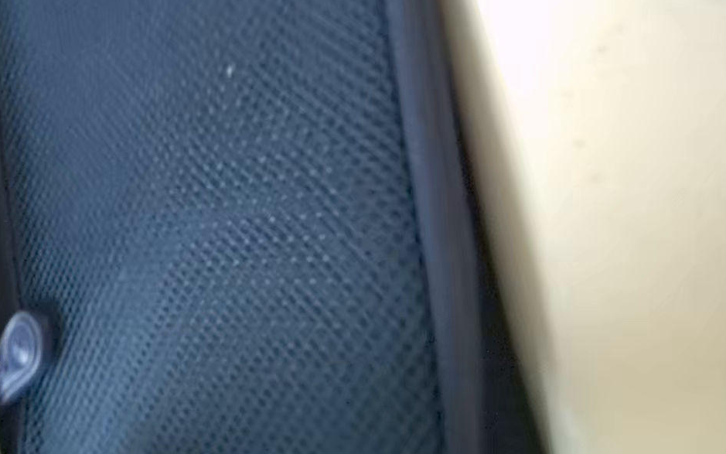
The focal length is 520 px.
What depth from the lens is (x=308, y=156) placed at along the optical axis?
0.255ft

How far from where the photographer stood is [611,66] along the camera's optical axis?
0.075 meters

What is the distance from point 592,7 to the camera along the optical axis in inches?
2.94

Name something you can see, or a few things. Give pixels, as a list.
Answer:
- mesh side pocket (209, 195)

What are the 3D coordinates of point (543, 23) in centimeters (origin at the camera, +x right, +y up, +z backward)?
(2.2, 2.4, -7.6)

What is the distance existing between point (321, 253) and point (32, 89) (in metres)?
0.075

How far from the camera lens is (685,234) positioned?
74 mm

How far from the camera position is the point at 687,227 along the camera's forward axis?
7.4 cm

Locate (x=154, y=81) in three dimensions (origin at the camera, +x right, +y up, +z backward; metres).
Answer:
(-0.037, 0.024, -0.087)

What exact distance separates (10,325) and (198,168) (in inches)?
2.16

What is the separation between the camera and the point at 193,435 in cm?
8.2

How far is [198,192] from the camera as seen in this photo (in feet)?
0.271

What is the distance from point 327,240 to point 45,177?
65 millimetres

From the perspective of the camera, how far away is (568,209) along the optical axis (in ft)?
0.254

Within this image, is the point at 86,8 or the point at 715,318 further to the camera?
the point at 86,8

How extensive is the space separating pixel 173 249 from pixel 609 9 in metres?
0.067
